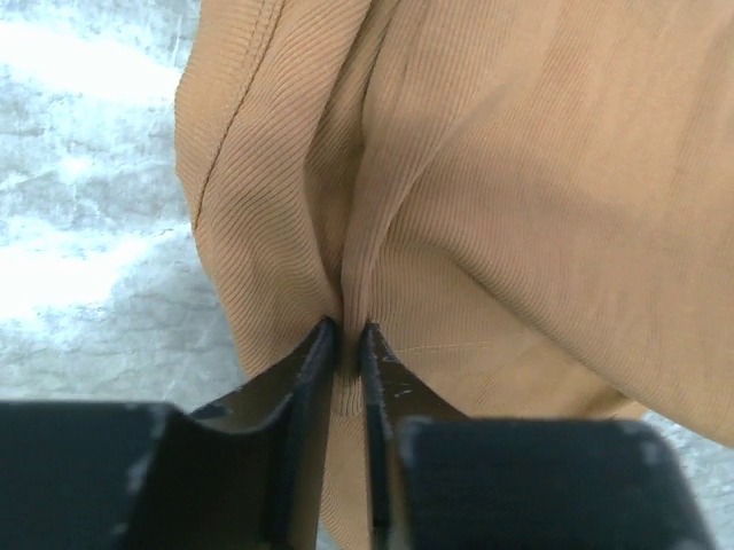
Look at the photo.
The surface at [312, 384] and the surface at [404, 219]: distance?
About 6.6 centimetres

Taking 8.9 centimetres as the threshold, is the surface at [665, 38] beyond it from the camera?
Yep

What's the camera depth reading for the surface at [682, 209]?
About 17.3 centimetres

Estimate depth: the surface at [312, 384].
About 9.4 centimetres

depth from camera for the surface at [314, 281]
About 13.2 centimetres

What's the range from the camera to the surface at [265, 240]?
About 12.4 centimetres

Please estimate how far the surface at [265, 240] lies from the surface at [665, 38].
About 15.6 centimetres

